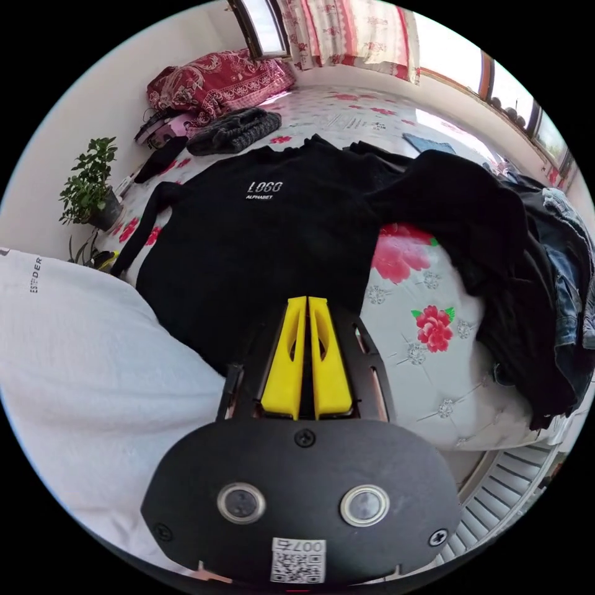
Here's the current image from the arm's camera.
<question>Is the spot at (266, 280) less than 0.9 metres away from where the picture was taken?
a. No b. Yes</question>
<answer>b</answer>
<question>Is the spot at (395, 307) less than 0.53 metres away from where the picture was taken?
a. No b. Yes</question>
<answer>b</answer>
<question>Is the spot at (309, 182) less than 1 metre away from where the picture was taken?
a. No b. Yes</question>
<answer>b</answer>
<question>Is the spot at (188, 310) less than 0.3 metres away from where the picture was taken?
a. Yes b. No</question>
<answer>b</answer>
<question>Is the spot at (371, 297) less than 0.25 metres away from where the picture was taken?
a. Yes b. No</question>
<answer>b</answer>
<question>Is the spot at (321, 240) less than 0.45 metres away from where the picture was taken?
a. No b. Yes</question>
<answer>b</answer>
